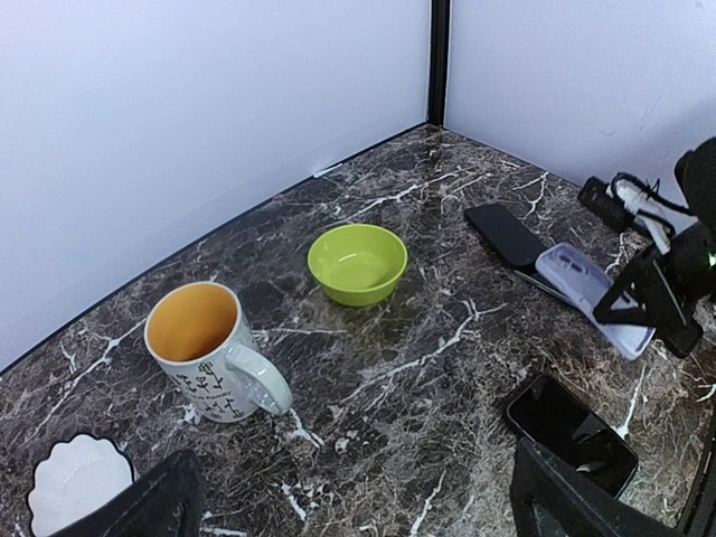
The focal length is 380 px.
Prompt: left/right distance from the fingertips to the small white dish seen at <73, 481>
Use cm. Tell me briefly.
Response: Looks like 28.8 centimeters left.

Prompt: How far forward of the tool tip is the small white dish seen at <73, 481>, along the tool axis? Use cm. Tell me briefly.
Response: Around 10.6 centimeters to go.

